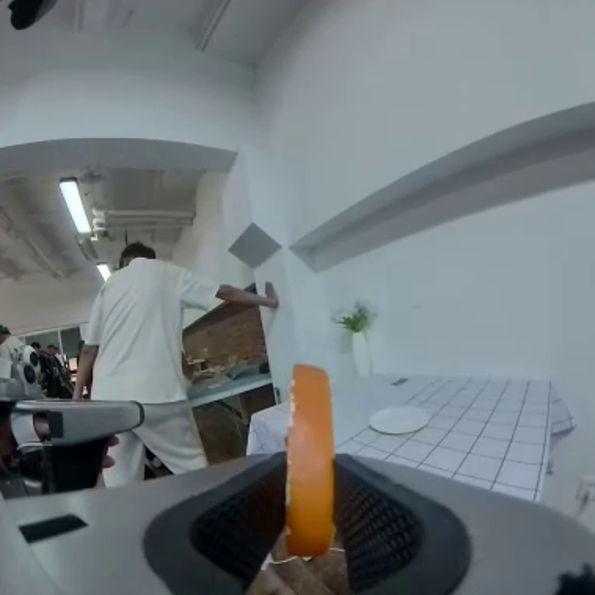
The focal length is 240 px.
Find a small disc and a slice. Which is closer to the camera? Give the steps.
Small disc: at (401, 423), depth ≈ 55.7 cm
Slice: at (308, 460), depth ≈ 10.2 cm
Comparison: 10.2 < 55.7
Closer: slice
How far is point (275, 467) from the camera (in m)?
0.10
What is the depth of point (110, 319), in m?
0.81
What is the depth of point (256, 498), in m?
0.08
